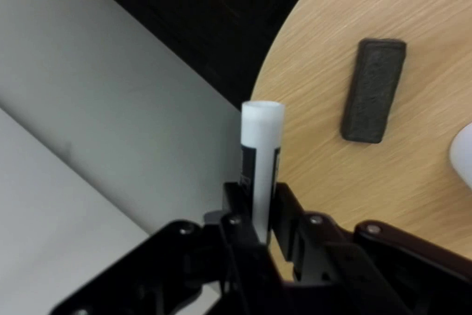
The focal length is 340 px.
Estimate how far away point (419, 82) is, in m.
0.430
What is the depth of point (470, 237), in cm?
48.6
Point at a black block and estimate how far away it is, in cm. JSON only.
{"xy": [374, 91], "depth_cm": 42.5}
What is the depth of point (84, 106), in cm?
64.3
